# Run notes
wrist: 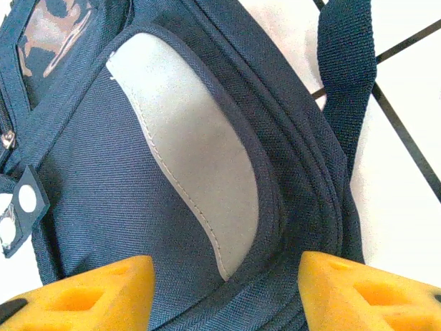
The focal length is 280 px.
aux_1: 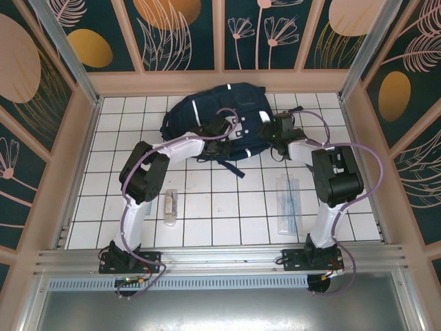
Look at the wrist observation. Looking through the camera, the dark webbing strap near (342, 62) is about 5.1 inches away.
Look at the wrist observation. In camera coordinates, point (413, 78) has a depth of 4.8 inches.
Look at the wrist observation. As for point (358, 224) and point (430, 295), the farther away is point (358, 224).
